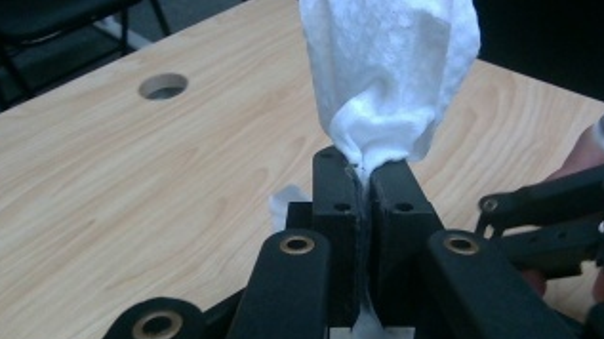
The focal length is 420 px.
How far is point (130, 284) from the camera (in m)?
0.26
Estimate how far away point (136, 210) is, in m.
0.30
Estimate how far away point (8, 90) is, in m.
1.32
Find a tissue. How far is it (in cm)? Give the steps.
Position in the image: (387, 12)
Edge pixels: (312, 66), (479, 36)
Apparent span = √((479 - 312)² + (66 - 36)²) = 170 px
Physical span ≈ 4.1 cm
Distance from the camera = focal length × physical span / apparent span = 420 × 4.1 / 170 = 10.1 cm
